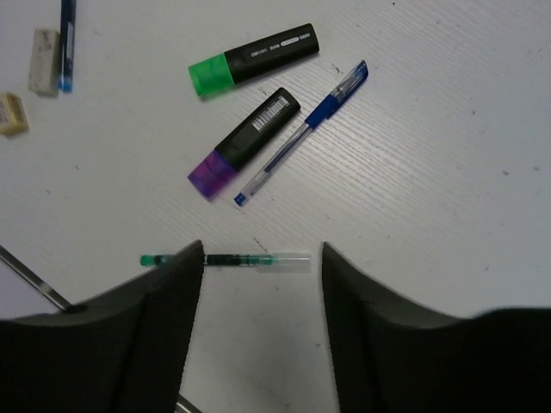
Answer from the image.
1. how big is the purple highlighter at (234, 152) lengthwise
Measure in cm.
10.4 cm.
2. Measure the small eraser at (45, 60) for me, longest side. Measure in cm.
5.7 cm.
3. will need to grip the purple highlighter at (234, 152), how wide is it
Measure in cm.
2.6 cm.
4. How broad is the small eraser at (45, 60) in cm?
2.3 cm.
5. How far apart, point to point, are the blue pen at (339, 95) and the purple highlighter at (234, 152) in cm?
9.4 cm.
